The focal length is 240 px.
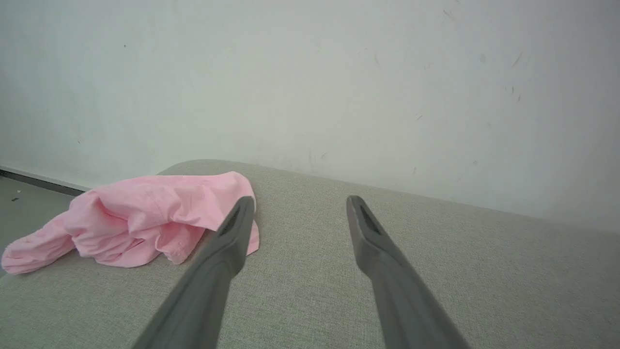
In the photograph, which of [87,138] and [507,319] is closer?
[507,319]

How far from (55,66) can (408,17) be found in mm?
1026

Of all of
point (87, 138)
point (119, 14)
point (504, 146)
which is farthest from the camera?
point (87, 138)

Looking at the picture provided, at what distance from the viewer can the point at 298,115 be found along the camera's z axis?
60.2 centimetres

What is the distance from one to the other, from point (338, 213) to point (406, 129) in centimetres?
30.1

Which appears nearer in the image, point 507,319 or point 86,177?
point 507,319

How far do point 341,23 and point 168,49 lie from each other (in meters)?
0.441

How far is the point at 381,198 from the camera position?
1.416 feet

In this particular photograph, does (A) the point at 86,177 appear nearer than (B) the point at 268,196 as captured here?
No

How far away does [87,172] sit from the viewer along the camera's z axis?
0.907 meters

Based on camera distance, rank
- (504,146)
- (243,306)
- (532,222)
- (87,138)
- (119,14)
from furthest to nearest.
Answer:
(87,138)
(119,14)
(504,146)
(532,222)
(243,306)

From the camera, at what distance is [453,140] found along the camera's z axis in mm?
540

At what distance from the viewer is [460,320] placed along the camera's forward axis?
0.229 meters

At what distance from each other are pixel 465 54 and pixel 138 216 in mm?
594

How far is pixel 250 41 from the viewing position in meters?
0.547

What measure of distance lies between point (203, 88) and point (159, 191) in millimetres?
455

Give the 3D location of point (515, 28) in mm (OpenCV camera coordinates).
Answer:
(380, -259, 421)

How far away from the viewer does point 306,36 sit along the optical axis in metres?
0.514

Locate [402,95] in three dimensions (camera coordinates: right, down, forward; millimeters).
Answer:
(204, -160, 523)

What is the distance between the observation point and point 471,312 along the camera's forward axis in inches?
9.33

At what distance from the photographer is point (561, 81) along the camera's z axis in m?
0.439

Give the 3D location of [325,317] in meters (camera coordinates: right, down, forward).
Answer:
(0.015, 0.142, 0.225)

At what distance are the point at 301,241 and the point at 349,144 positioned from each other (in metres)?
0.350
